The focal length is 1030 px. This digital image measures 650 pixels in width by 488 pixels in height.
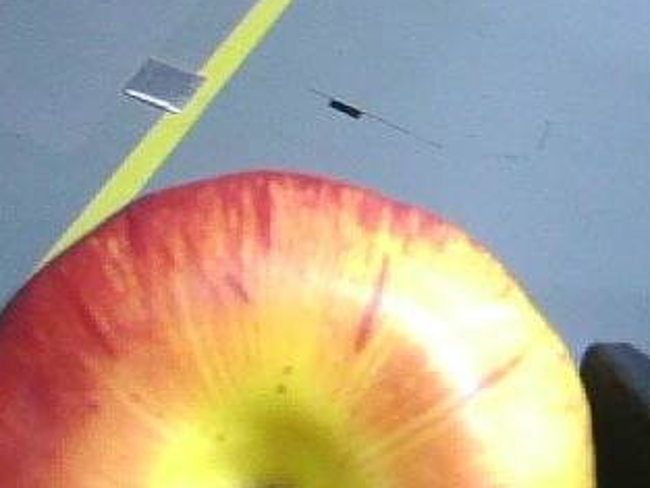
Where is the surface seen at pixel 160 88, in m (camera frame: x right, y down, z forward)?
(-0.300, -0.284, 1.841)

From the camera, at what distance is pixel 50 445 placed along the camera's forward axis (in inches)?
4.02

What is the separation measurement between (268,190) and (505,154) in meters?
1.770

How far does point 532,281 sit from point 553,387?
5.218 feet

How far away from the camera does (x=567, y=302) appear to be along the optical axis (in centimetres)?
165.9

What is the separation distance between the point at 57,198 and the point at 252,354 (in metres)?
1.609

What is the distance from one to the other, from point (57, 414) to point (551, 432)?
50mm

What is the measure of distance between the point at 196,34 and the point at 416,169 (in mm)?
514

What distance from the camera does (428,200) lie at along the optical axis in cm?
174.8

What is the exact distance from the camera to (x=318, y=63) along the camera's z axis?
1934 millimetres

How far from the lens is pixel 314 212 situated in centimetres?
11.1

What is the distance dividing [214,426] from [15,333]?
23 mm

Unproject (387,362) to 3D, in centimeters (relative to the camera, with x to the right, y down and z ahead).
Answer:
(0.6, 1.2, 10.6)

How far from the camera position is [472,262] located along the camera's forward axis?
0.115m

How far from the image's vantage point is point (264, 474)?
108 millimetres

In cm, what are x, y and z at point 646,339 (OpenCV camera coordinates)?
(49.5, 14.5, 163.3)

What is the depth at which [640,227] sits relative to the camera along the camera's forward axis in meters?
1.778

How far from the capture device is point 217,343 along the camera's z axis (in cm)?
10.5

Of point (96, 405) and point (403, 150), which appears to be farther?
point (403, 150)

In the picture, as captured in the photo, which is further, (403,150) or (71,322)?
(403,150)
